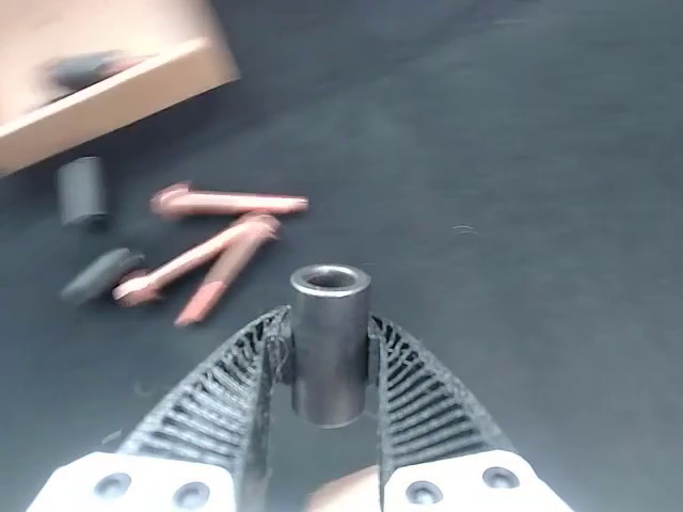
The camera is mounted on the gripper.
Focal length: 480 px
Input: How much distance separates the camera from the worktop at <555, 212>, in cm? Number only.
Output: 26.0
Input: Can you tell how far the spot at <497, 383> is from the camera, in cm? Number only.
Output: 25.4
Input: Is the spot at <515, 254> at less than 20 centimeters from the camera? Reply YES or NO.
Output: NO
